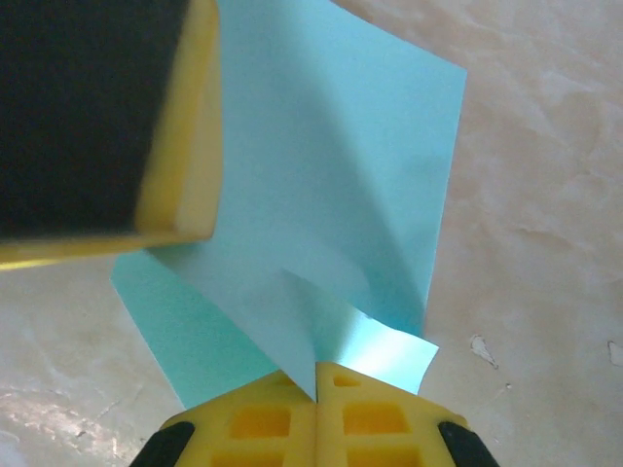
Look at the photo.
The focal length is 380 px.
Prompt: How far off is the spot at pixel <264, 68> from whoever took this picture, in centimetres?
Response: 13.1 centimetres

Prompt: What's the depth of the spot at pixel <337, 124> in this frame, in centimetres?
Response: 13.0 centimetres

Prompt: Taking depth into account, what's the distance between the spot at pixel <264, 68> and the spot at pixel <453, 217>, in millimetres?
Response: 83 millimetres

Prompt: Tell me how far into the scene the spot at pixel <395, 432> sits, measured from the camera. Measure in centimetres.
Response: 6.9 centimetres

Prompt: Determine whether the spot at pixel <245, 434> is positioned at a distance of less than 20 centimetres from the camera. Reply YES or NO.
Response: YES

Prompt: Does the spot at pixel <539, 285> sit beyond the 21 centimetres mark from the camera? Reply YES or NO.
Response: NO

